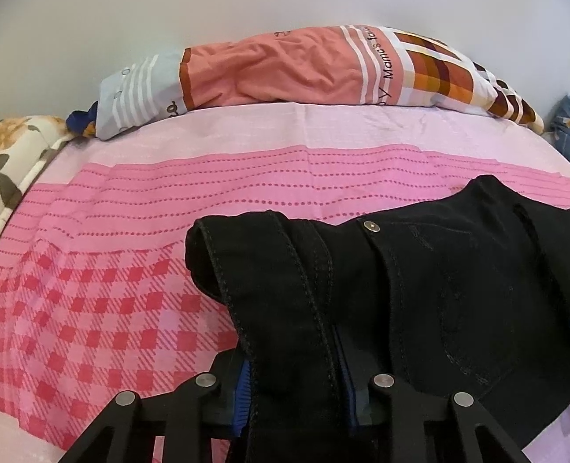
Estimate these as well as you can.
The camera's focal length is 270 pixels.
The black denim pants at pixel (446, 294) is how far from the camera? approx. 13.5 centimetres
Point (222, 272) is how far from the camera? approx. 10.5 centimetres
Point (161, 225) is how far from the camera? approx. 21.1 centimetres
